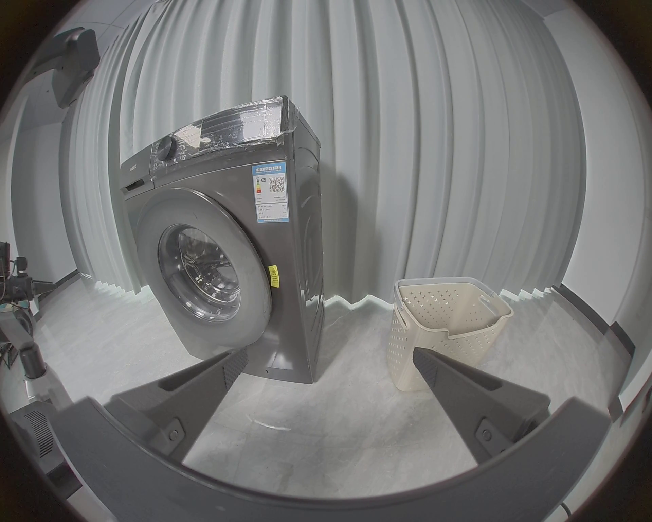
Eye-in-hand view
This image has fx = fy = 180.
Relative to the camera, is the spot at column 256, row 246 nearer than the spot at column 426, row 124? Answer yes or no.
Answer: yes
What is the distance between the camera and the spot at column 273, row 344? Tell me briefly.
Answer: Looking through the camera, the spot at column 273, row 344 is about 19.1 in away.
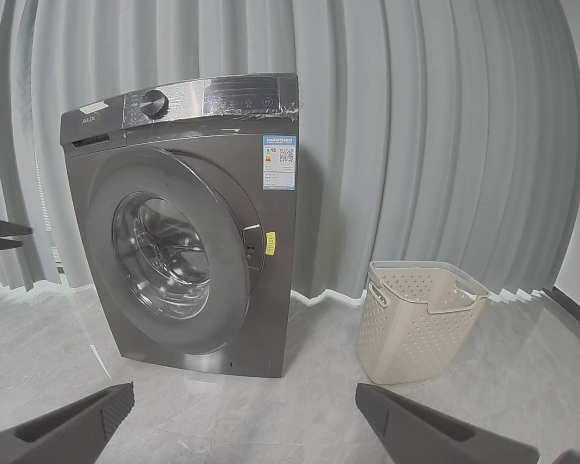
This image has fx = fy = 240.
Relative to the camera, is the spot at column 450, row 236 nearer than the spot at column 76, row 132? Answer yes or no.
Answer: no
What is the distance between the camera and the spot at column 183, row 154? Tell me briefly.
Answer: Looking through the camera, the spot at column 183, row 154 is about 18.4 in away.
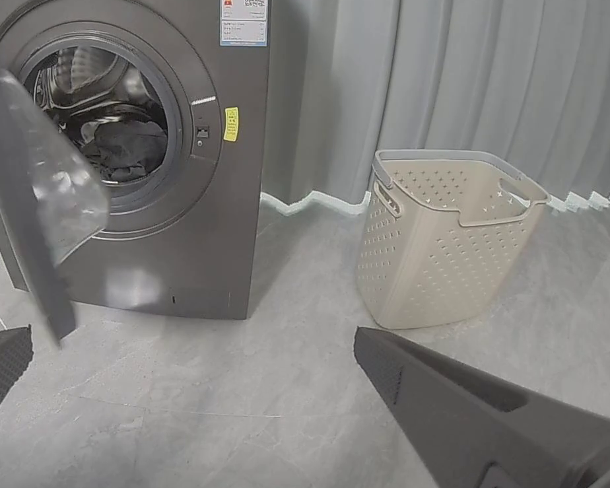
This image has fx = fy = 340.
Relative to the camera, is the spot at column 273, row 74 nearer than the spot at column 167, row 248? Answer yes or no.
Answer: no
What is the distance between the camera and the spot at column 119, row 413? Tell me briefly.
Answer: Looking through the camera, the spot at column 119, row 413 is about 22.5 in away.
